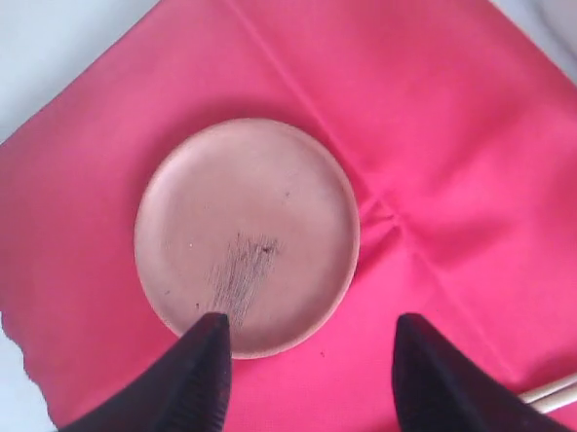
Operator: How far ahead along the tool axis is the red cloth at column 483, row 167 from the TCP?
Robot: 0.166 meters.
